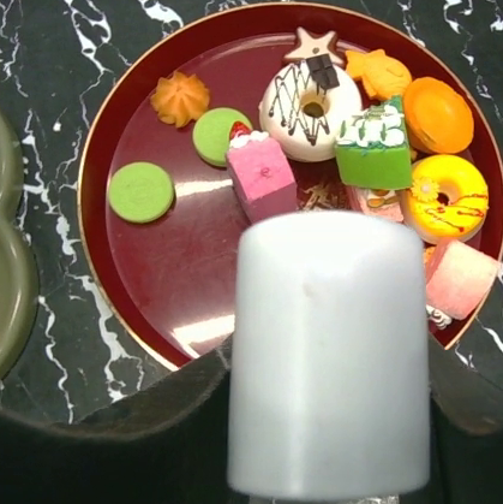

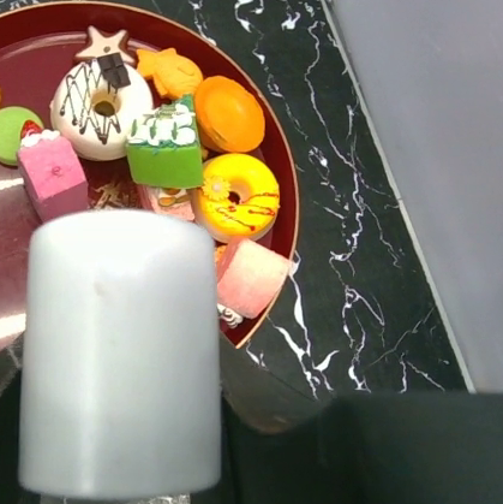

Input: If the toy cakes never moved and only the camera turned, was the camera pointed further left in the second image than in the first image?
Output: No
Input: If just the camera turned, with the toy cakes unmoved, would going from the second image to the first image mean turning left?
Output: Yes
